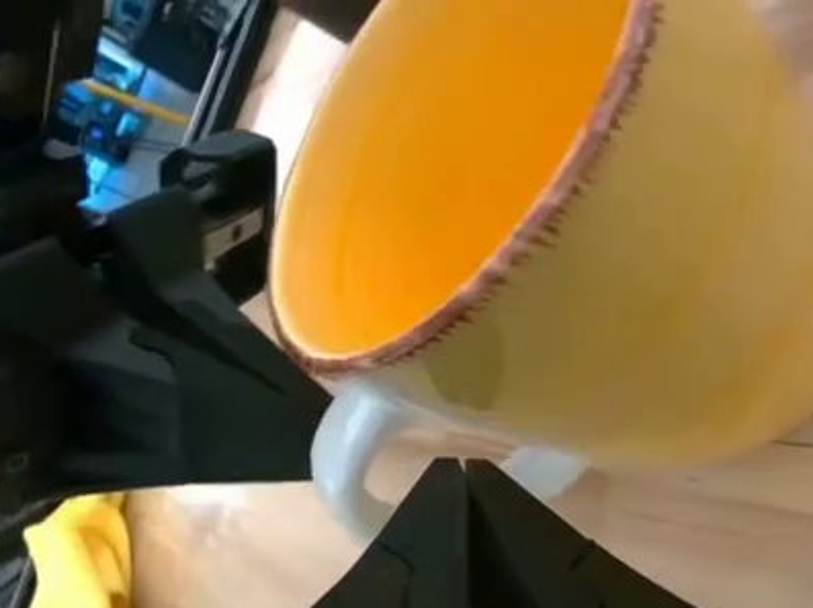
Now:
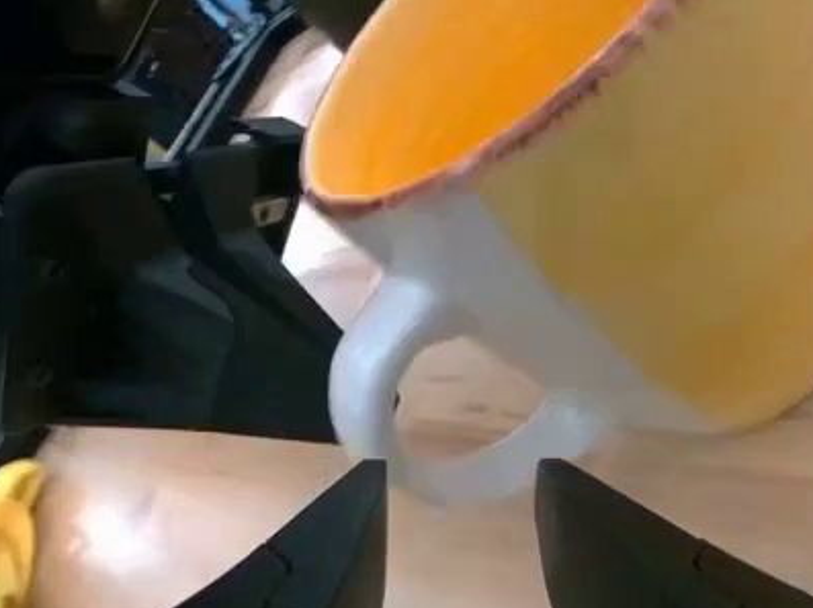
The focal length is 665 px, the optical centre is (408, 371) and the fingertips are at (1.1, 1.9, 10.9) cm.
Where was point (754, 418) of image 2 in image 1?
[744, 449]
